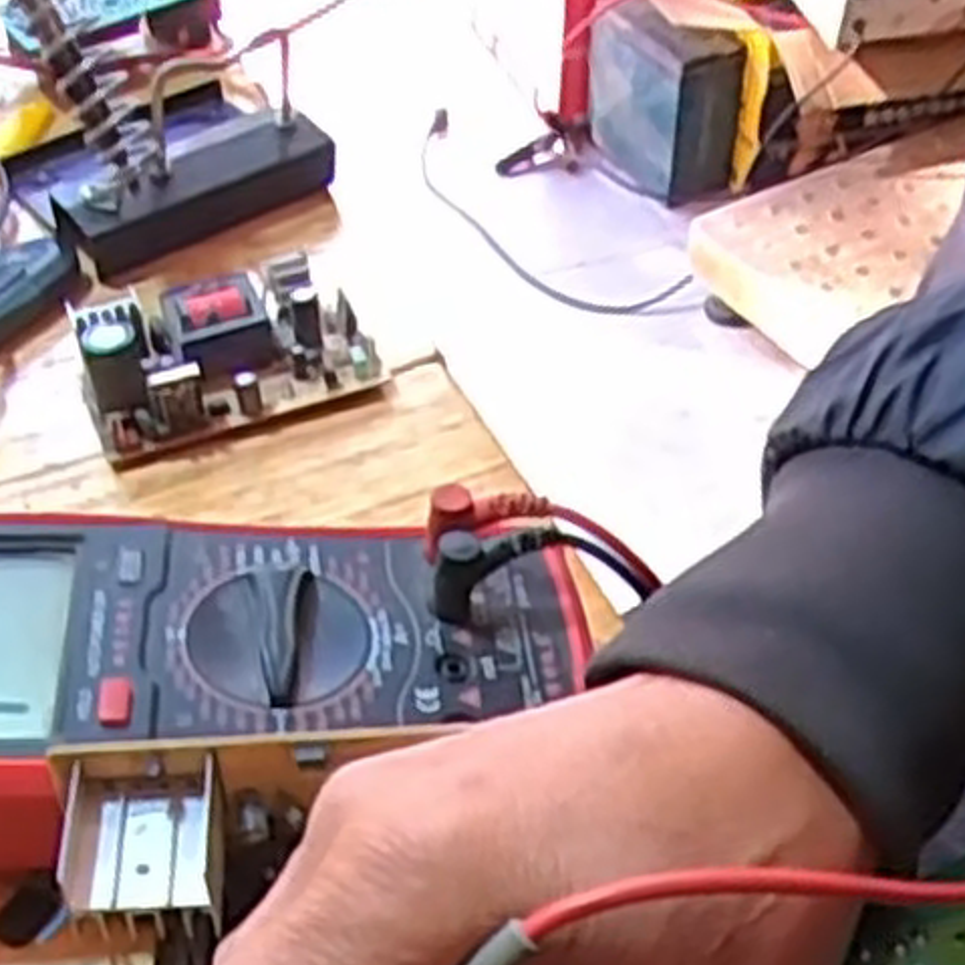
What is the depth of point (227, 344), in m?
0.461
